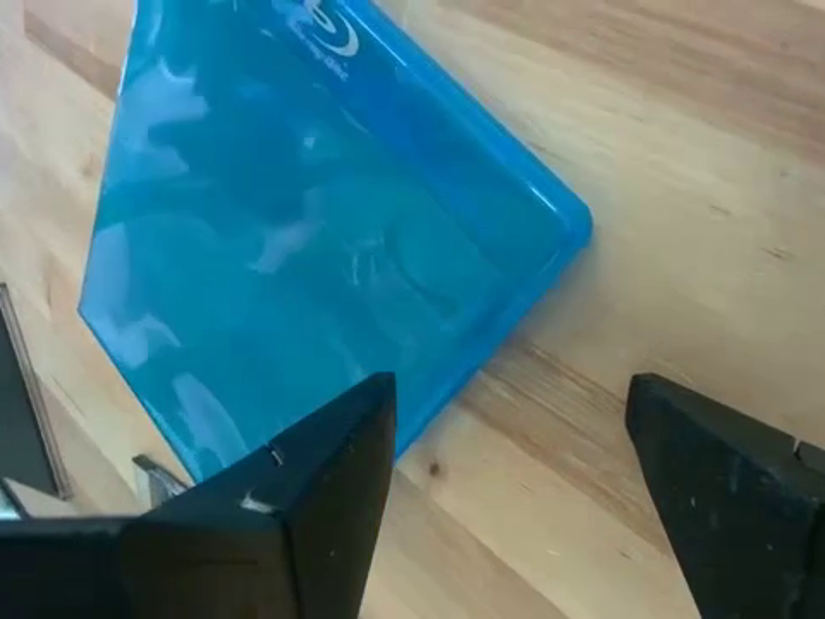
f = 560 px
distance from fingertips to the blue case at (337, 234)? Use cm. approximately 5.7 cm
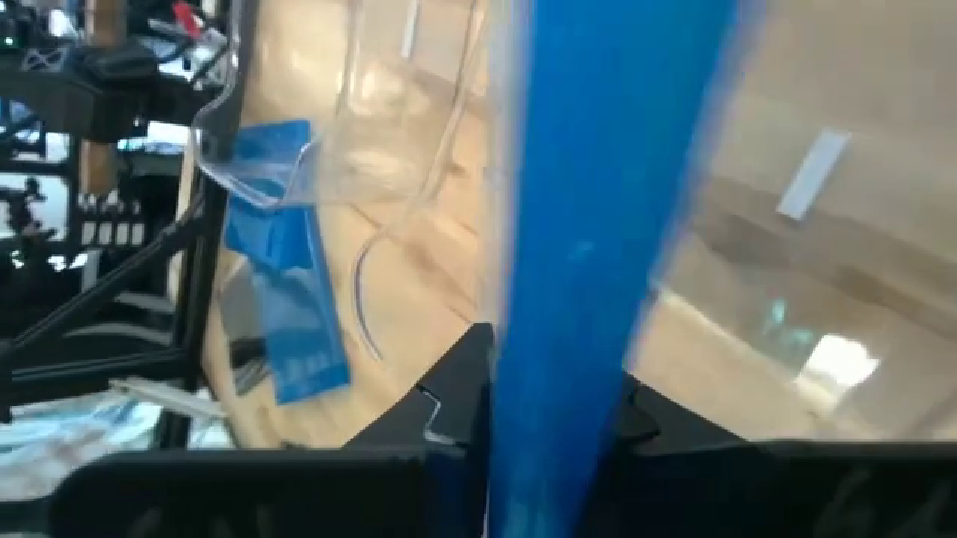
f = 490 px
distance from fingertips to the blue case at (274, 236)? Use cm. approximately 42.9 cm
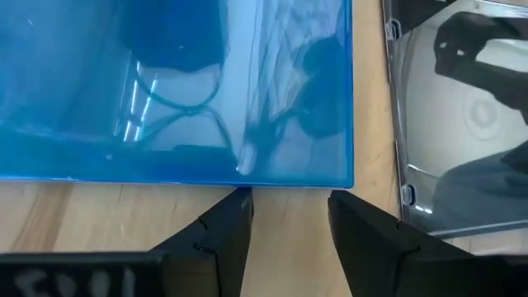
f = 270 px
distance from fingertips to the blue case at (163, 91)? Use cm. approximately 8.8 cm
